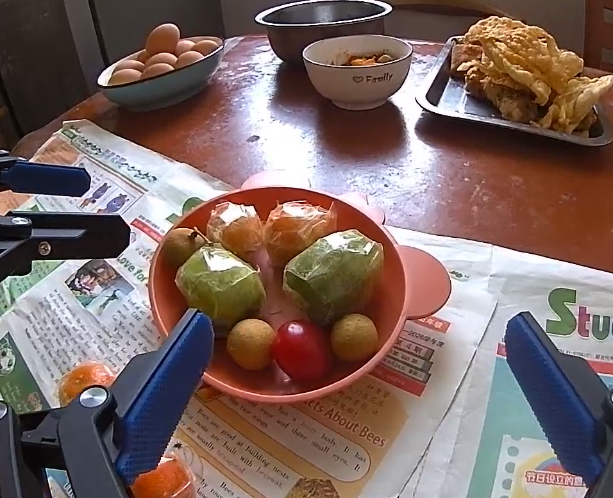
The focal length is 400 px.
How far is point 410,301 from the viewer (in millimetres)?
186

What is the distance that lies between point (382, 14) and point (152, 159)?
32.8cm

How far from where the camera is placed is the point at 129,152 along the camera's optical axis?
37.1 centimetres

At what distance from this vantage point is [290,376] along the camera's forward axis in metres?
0.179

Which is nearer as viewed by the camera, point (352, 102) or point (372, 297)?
point (372, 297)

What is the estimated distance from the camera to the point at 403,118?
0.366m

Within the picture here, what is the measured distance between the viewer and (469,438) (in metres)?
0.156

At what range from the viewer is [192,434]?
0.176 meters

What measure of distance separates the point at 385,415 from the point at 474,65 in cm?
34.2

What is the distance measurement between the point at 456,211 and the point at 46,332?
304 millimetres

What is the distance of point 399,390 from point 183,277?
0.123m

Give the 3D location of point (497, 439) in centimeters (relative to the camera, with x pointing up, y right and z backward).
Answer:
(-9.1, 8.5, -15.2)

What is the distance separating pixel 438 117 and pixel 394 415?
29.7cm

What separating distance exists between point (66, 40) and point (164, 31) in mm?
447

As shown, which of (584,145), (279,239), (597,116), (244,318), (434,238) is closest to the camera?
(244,318)

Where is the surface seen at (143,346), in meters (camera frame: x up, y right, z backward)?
(-0.059, -0.098, -0.217)

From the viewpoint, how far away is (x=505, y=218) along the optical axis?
253 millimetres

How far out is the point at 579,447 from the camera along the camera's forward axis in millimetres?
62

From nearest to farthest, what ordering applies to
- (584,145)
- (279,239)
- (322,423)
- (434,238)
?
1. (322,423)
2. (279,239)
3. (434,238)
4. (584,145)

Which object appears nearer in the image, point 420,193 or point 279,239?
point 279,239

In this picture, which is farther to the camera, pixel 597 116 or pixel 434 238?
pixel 597 116

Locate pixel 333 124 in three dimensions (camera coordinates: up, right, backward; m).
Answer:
(0.121, 0.025, -0.371)

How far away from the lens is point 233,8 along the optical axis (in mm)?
1130
